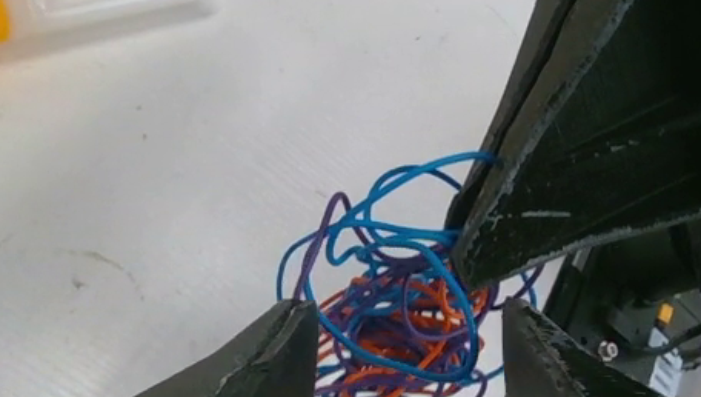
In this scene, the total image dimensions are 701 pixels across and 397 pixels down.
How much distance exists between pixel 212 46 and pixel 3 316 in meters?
0.183

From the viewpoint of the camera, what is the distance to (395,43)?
463 millimetres

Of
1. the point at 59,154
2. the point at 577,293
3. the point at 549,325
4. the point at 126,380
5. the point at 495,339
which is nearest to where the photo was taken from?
the point at 549,325

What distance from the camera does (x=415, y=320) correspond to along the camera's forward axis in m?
0.172

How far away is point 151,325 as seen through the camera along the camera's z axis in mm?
325

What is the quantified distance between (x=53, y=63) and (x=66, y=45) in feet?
0.044

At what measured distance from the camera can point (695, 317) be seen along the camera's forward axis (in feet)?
1.663

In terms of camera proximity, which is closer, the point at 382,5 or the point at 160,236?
the point at 160,236

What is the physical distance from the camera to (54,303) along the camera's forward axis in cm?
31.0

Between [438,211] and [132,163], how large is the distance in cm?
18.6

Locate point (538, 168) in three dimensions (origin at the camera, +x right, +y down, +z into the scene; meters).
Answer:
(0.044, -0.007, 0.151)

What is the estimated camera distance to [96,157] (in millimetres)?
342

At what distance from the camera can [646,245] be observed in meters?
0.457

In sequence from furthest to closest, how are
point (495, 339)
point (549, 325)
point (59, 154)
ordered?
point (495, 339) → point (59, 154) → point (549, 325)

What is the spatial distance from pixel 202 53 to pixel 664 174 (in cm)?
29.6

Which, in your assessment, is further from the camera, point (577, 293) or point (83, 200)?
point (577, 293)

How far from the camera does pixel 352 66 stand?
438mm

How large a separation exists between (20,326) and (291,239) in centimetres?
13.7

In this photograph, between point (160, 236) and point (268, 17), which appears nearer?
point (160, 236)

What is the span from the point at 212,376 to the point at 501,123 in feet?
0.301

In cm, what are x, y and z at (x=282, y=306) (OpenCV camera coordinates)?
(-1.4, 2.2, 13.8)

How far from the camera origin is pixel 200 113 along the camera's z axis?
0.378 m

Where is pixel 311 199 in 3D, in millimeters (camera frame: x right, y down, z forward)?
(-22, 1, 390)
